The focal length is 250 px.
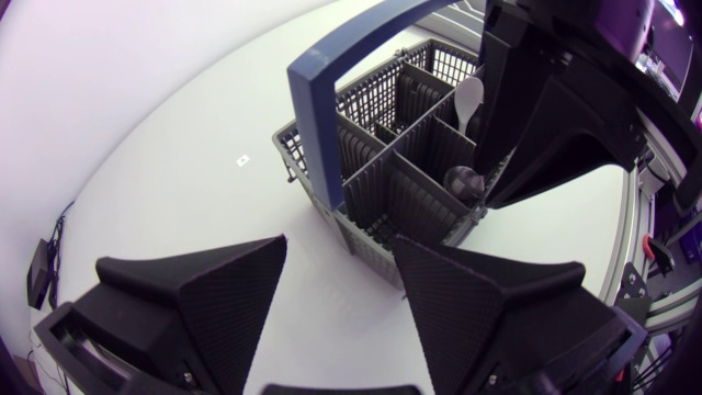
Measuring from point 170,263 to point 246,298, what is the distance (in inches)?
1.16

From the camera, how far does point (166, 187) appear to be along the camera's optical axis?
340mm

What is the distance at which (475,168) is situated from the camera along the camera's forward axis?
0.433ft

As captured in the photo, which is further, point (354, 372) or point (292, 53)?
point (292, 53)

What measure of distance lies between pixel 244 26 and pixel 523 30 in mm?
666

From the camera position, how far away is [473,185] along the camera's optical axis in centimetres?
13.6

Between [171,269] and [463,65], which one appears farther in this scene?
[463,65]

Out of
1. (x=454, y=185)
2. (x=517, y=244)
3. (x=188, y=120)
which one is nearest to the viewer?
(x=454, y=185)

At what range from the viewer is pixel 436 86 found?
0.222m

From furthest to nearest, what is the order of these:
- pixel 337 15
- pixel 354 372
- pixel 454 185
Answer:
pixel 337 15
pixel 354 372
pixel 454 185

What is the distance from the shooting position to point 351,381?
0.592ft

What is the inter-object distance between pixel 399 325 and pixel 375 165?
0.518ft

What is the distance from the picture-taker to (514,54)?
86 mm

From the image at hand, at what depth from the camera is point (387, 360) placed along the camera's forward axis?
188 millimetres

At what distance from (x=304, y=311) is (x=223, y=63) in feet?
1.893

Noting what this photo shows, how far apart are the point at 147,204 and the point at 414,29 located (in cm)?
65.1

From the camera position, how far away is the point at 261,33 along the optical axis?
23.10 inches

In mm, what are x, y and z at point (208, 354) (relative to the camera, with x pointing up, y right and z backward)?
(-48, -36, -48)

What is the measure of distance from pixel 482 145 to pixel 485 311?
10.4 cm

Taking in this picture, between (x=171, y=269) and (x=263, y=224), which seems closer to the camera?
(x=171, y=269)

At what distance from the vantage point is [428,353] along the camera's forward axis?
70 mm

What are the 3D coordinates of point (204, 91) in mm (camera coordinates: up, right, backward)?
(194, -301, -467)

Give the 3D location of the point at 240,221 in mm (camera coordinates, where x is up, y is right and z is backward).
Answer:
(-52, -124, -289)
